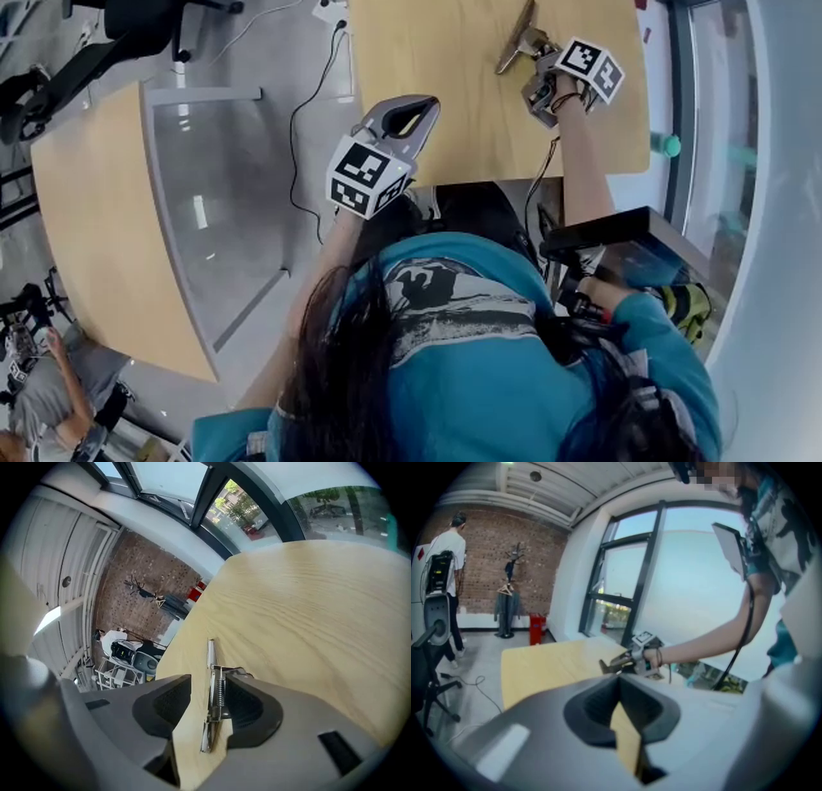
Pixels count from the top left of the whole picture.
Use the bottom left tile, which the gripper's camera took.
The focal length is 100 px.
Quick one: depth of the surface at (255, 671)?
Options: 0.10 m | 0.02 m | 0.01 m | 0.05 m
Answer:
0.10 m
Please identify which of the surface at (198, 595) and the surface at (147, 635) is nearest the camera.
Options: the surface at (147, 635) | the surface at (198, 595)
Answer:
the surface at (198, 595)
Now find how far the surface at (198, 595) is from the surface at (255, 671).
Options: 3.31 m | 1.69 m
Answer:
1.69 m
